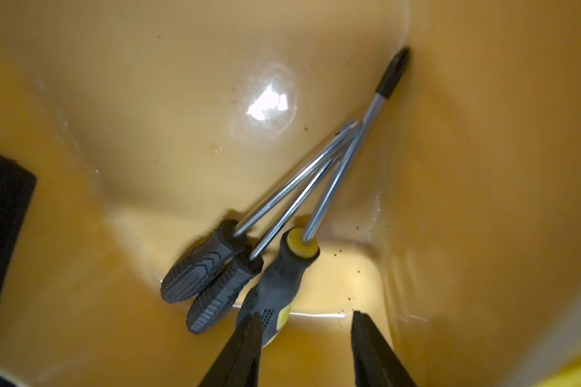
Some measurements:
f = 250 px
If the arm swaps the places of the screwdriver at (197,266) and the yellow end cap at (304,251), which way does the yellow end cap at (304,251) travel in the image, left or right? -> left
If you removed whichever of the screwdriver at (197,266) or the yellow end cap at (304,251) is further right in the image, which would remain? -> the screwdriver
